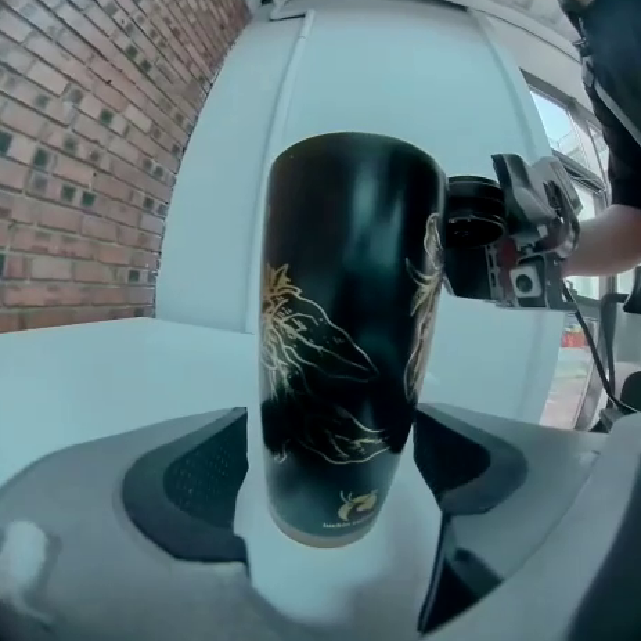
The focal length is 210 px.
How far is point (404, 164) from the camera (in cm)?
6.5
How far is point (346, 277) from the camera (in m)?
0.070
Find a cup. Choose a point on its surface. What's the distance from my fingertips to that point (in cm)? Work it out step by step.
Where the fingertips would meet: pixel (343, 402), depth ≈ 11.0 cm
Cup: pixel (345, 330), depth ≈ 7.1 cm
Ahead = object depth - fingertip depth = 7.1 - 11.0 = -3.9 cm
Right of the fingertips ≈ -0.2 cm
Down from the fingertips ≈ -4.5 cm
Total distance = √(ahead² + right² + down²) = √((-3.9)² + (-0.2)² + (-4.5)²) = 6.0 cm
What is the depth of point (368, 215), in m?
0.066
